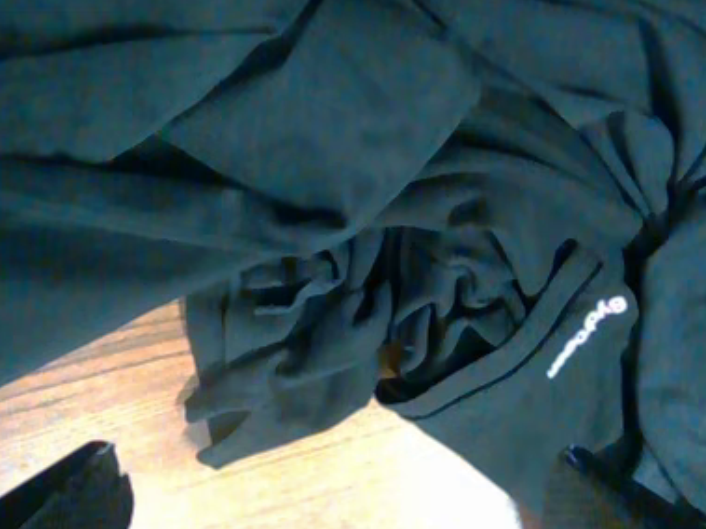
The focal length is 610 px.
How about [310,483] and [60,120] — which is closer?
[60,120]

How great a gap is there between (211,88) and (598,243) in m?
0.202

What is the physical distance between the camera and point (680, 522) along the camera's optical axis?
6.8 cm

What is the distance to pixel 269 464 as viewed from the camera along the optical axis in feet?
1.100

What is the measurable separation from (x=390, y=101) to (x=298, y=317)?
0.115 m

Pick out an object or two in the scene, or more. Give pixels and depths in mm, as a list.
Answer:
- white logo (587,332): 289 mm

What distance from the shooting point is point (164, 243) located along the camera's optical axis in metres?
0.297

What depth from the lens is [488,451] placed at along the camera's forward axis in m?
0.299

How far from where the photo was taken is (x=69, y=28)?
11.70 inches

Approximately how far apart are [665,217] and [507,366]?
10.6 centimetres

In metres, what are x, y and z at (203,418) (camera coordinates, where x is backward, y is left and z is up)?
(-0.325, 0.081, -0.083)

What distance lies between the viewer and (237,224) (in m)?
0.289

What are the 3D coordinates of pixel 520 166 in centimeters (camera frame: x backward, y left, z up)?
(-28.0, -7.7, 4.5)

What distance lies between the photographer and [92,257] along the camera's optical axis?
0.298 metres

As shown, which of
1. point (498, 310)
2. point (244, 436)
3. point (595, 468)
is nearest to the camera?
point (595, 468)

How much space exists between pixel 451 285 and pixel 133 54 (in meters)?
0.189

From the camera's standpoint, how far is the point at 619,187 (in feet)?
0.971
